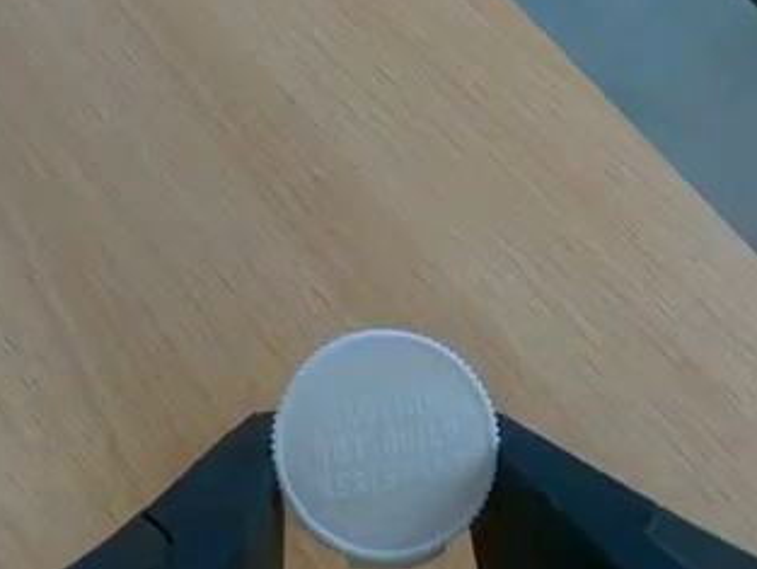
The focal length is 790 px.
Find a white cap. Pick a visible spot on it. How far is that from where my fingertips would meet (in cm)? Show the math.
Where the fingertips would meet: at (386, 443), depth ≈ 10.9 cm
White cap: at (383, 420), depth ≈ 9.0 cm
Forward = object depth - fingertip depth = 9.0 - 10.9 = -1.9 cm
Right of the fingertips ≈ -0.2 cm
Down from the fingertips ≈ -0.6 cm
Straight-line distance = √(forward² + right² + down²) = √((-1.9)² + (-0.2)² + (-0.6)²) = 2.0 cm
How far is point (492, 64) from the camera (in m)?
0.175
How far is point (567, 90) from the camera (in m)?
0.175
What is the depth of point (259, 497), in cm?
7.9
